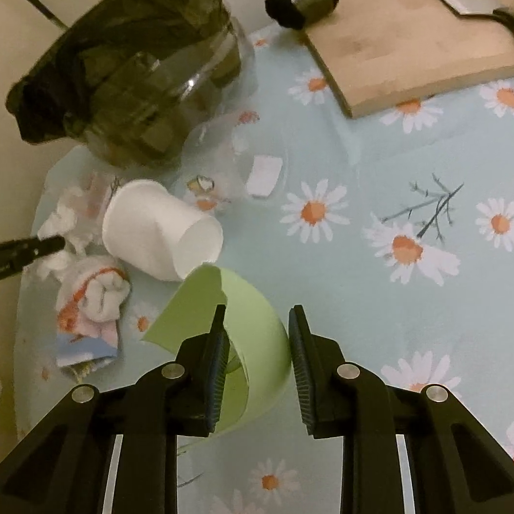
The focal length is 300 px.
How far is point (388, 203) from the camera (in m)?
0.199
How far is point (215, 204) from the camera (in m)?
0.271
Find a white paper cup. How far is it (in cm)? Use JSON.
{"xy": [151, 229], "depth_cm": 21.1}
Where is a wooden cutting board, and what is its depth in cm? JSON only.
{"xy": [391, 45], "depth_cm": 23.1}
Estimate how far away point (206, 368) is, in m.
0.080
